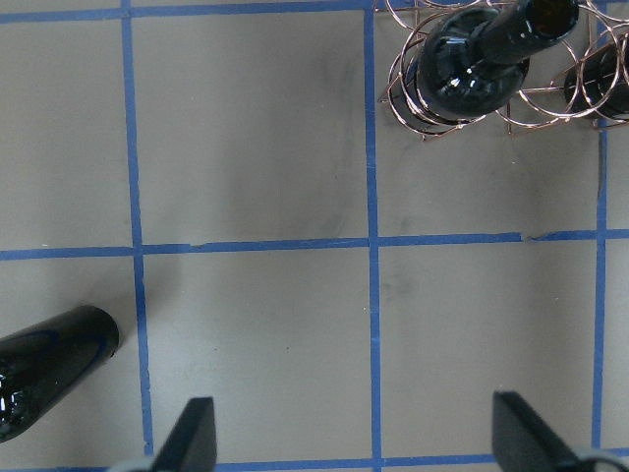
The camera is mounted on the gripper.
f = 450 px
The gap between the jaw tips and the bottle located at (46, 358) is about 30.0 centimeters.
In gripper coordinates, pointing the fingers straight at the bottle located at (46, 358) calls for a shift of 22.4 centimeters left and 5.5 centimeters down.
